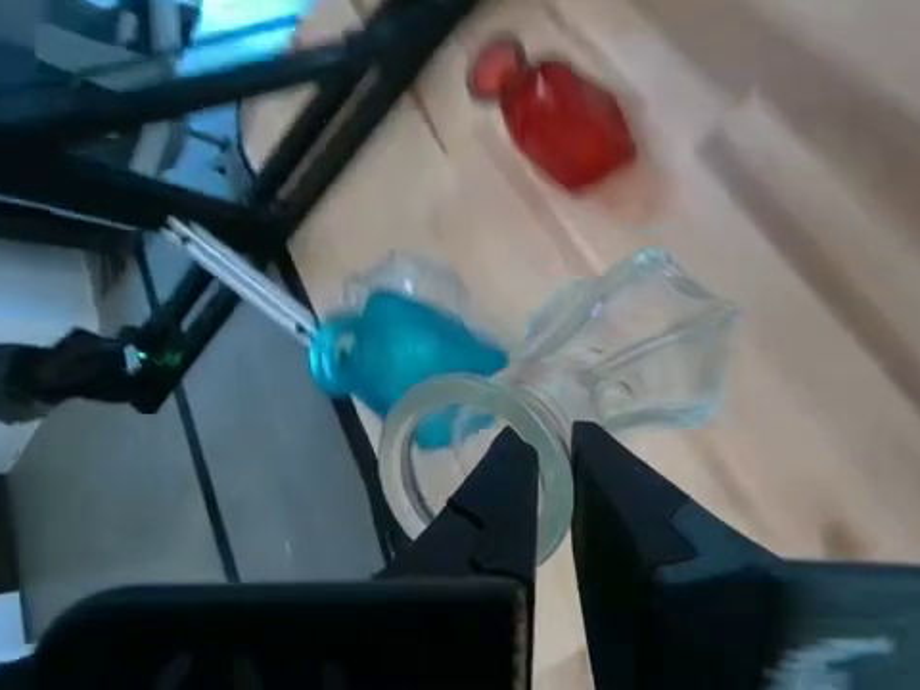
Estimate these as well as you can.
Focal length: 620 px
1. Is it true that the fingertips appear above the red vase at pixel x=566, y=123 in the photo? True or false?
False.
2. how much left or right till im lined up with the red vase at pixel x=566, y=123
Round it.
Lining my fingers up with the red vase at pixel x=566, y=123 takes a sideways move of 0.03 m right.
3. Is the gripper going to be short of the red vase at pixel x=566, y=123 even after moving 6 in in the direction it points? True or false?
true
